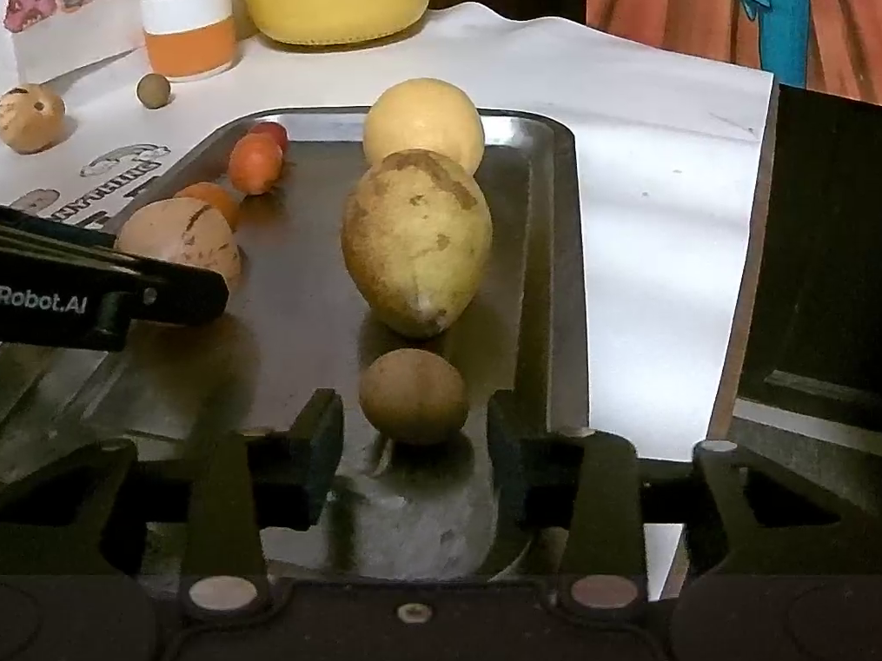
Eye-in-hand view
For the small olive-green round fruit at [409, 389], the width is 0.028 meters.
The actual distance between the small olive-green round fruit at [409, 389] and the tray at [405, 515] is close to 0.033 meters.
Of the tray at [405, 515] and the small round brown fruit at [28, 119], the one in front from the camera's view is the tray.
